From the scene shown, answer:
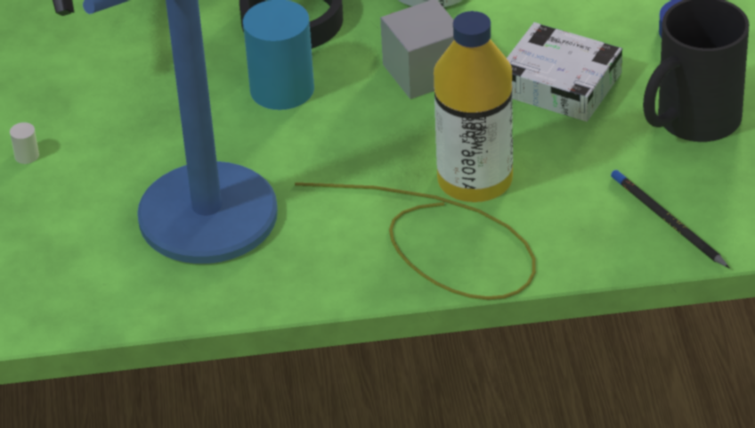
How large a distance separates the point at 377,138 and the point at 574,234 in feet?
0.665

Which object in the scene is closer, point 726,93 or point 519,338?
point 726,93

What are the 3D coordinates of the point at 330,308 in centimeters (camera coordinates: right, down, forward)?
(-3.7, 7.4, 194.5)

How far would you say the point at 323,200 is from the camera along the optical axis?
6.684 feet

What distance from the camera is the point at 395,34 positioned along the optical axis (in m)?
2.107

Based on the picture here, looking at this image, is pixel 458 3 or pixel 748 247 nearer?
pixel 748 247

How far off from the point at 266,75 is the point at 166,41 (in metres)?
0.141

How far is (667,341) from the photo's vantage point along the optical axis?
321.0 cm

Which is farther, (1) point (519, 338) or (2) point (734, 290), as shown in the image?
(1) point (519, 338)

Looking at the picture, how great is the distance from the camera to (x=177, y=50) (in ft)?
6.213

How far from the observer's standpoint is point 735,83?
203.9 cm

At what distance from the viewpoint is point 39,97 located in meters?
2.150

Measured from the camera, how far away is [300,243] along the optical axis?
2000 mm

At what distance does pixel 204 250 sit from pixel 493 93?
264 millimetres

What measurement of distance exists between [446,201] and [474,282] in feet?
0.313

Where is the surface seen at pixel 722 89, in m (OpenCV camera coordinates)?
(0.285, -0.103, 2.034)

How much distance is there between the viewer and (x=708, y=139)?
2.068 meters
